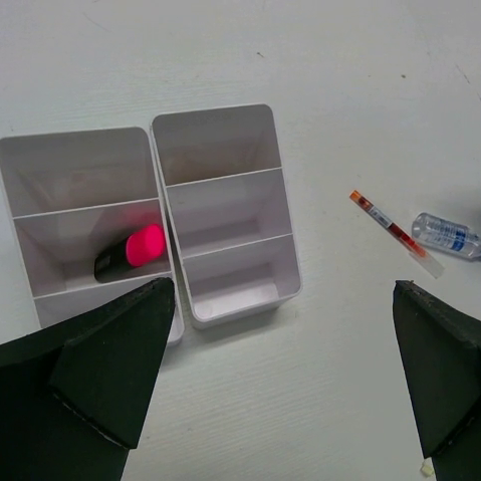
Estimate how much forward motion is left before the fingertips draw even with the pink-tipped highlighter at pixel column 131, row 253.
Around 102 millimeters to go.
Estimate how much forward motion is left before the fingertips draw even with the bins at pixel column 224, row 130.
Around 194 millimeters to go.
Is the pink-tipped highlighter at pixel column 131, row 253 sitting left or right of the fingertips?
Confirmed: left.
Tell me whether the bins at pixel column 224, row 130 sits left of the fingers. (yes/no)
Yes
